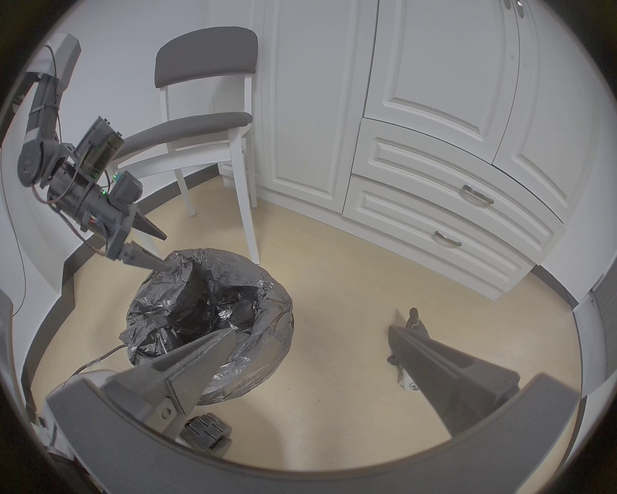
(1) Guess how far the point at (x=253, y=284) is from the lens.
Solution: 22.7 centimetres
(2) How far is the point at (x=409, y=143) from where the picture was taken?
Solution: 37.9 centimetres
(3) Report the point-to-point distance between the point at (x=288, y=222) and the point at (x=433, y=303).
Solution: 66.7 centimetres
